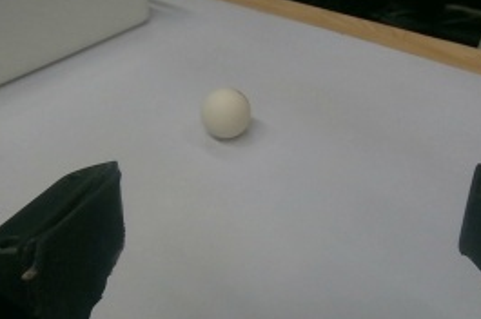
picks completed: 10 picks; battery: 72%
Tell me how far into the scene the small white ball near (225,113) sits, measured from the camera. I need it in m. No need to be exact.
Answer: 0.30 m
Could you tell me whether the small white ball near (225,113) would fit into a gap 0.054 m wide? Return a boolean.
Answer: true
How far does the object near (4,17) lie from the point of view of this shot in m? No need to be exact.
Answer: 0.36 m
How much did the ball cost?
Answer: I can't tell the ball's price from the photo.
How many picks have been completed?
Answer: 10 picks have been completed.
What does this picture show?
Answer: A small off-white ball sits on a pale surface, with two dark gripper fingers at the sides and a wooden edge at the top.
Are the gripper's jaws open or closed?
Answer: Open
